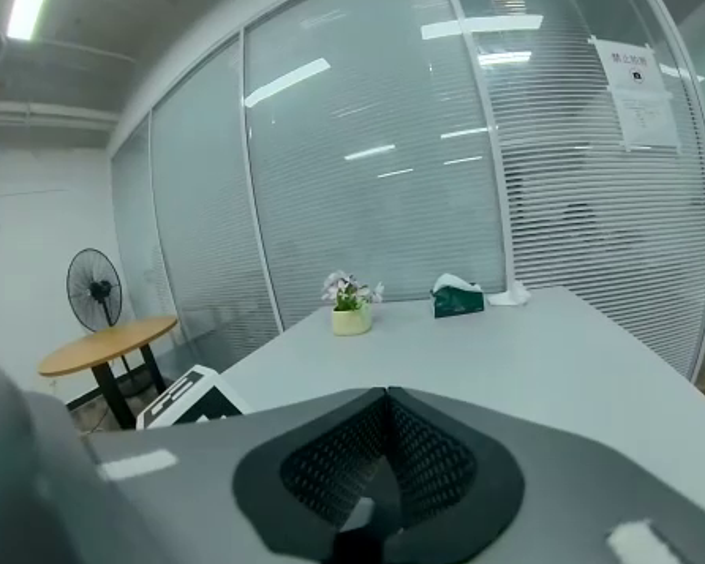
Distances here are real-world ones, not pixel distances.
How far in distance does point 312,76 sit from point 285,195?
55.9cm

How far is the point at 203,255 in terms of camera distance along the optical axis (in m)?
1.41

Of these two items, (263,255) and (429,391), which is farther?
(263,255)

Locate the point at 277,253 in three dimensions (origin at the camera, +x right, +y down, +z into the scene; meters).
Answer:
(-0.368, -0.136, 1.152)

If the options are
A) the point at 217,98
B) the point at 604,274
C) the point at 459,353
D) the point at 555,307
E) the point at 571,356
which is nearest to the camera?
the point at 571,356

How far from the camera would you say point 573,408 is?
0.760ft

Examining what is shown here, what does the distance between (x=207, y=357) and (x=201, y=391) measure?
1.96 metres

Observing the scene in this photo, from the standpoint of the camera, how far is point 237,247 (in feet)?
4.13

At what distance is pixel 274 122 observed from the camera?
992 mm

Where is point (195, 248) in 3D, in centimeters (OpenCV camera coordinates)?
(-102.4, -20.4, 143.3)

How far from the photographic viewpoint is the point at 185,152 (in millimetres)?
1295

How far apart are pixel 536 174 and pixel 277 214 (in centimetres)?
109.5

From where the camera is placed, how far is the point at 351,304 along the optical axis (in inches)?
27.56

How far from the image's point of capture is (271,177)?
106.7cm

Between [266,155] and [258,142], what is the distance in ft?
0.30

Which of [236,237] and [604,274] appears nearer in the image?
[604,274]

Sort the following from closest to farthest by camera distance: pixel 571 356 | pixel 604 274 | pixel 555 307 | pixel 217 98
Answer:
1. pixel 571 356
2. pixel 555 307
3. pixel 604 274
4. pixel 217 98

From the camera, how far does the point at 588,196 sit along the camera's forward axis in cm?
56.7

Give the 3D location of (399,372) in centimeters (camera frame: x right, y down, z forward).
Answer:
(9.3, 18.8, 47.3)

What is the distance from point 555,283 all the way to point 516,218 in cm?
29.0

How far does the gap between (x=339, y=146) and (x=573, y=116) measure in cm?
91.4

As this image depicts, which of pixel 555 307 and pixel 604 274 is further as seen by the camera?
pixel 604 274

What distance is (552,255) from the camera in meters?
0.67
